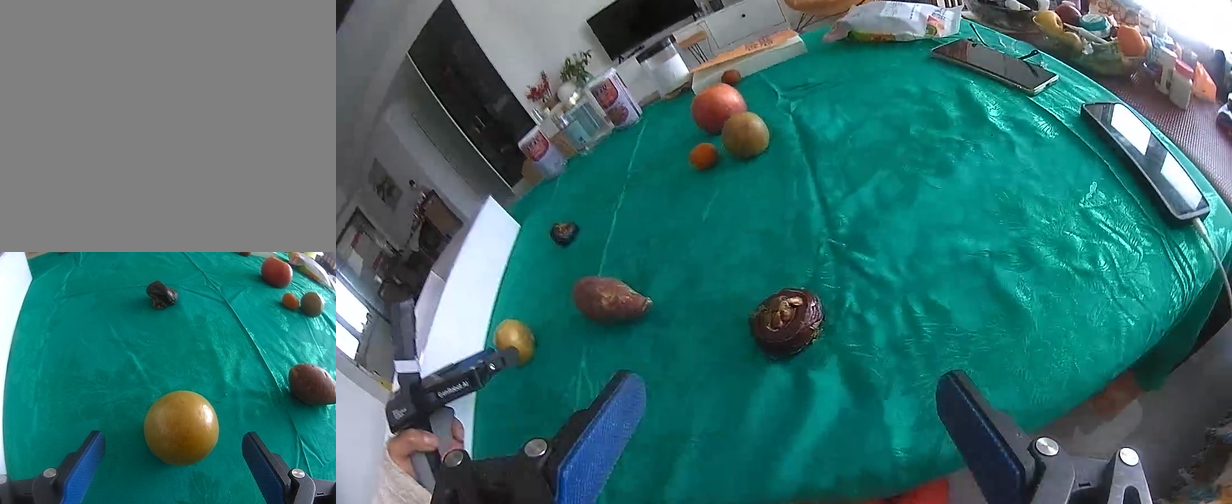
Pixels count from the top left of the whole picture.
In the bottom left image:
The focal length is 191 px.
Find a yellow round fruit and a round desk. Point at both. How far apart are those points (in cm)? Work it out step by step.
Yellow round fruit: pixel (181, 427), depth ≈ 10.0 cm
Round desk: pixel (119, 350), depth ≈ 18.1 cm
Offset in the image plane ≈ 7.9 cm
Depth offset = 18.1 - 10.0 = 8.1 cm
Total distance = √(offset in the image plane² + depth offset²) = √(7.9² + 8.1²) = 11.3 cm
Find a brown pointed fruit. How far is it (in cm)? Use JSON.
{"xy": [314, 385], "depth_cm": 14.3}
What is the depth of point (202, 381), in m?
0.171
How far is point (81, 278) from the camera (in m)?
0.256
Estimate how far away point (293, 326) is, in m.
0.242
